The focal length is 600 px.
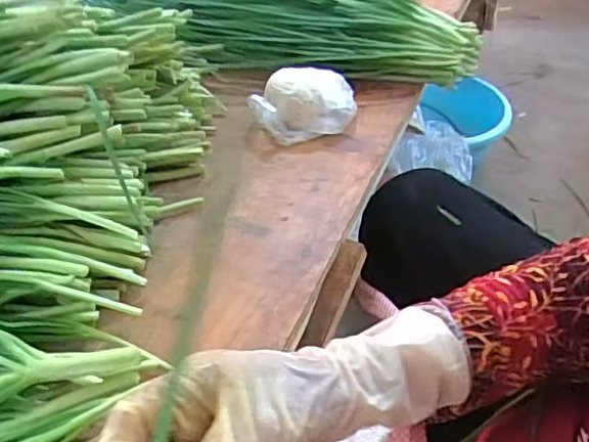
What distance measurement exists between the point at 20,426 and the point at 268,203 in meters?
0.25

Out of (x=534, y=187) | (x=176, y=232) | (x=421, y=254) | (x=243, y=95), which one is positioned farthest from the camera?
(x=534, y=187)

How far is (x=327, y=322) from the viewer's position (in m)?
0.45

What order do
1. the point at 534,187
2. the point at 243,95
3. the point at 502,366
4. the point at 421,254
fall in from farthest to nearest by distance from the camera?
the point at 534,187 → the point at 243,95 → the point at 421,254 → the point at 502,366

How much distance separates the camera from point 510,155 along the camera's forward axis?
1285 millimetres

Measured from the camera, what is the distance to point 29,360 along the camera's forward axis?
12.37 inches

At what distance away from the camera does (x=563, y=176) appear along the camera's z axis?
1265mm

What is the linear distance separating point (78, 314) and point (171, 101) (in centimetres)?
21.8

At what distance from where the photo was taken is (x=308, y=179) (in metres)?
0.51

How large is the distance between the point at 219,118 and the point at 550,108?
43.57 inches

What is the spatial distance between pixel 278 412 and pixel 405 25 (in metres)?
0.48

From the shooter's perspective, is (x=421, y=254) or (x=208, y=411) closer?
(x=208, y=411)

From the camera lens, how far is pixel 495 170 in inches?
49.05

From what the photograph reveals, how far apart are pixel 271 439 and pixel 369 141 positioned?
34.9cm

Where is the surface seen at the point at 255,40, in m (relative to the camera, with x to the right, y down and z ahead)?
(-0.041, -0.188, 0.625)

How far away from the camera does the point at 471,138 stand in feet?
3.77

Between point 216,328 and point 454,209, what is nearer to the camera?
point 216,328

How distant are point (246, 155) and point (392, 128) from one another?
143 millimetres

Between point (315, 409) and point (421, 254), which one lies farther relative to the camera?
point (421, 254)

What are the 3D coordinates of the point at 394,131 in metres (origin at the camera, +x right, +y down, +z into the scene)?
(0.094, -0.085, 0.567)

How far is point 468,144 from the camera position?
1.13m

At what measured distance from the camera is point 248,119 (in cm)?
57.7

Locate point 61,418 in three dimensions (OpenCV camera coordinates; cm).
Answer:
(-11.9, 10.1, 30.7)
